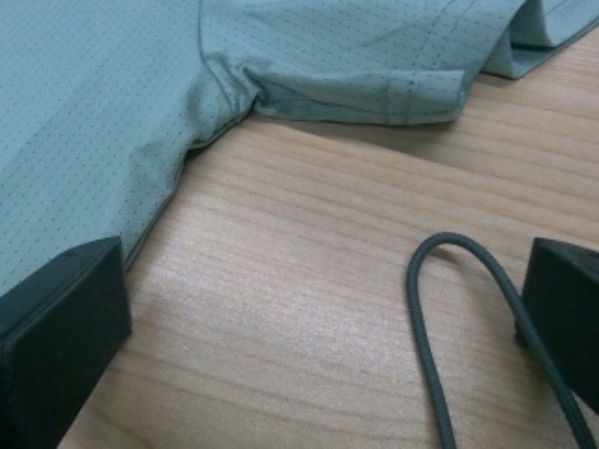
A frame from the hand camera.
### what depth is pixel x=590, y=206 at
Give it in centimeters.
11.3

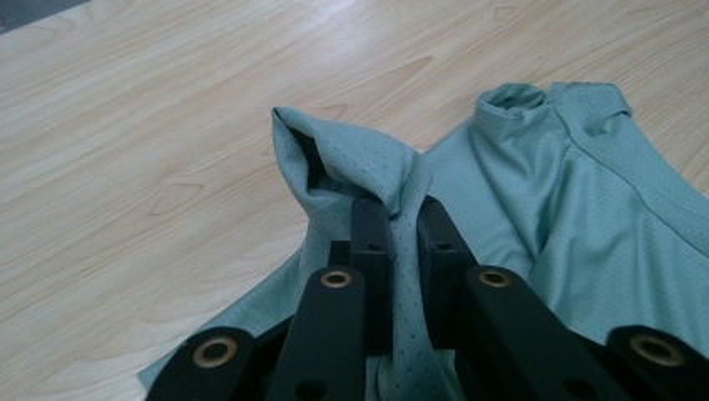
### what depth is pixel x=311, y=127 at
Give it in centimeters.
11.3

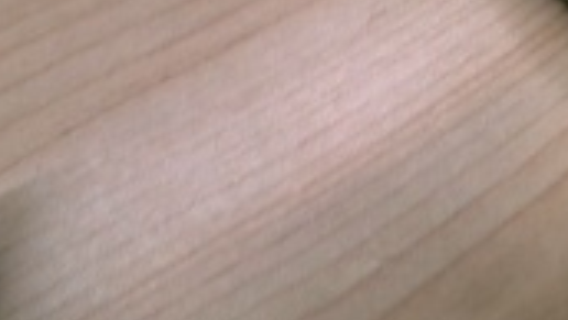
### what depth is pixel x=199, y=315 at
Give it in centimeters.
10.4

